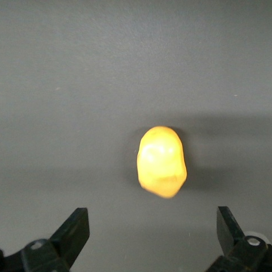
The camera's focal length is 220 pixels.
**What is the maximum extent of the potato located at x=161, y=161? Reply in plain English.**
About 3.6 inches, I think.

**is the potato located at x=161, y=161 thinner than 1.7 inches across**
no

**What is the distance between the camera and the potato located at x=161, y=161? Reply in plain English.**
10.4 inches.

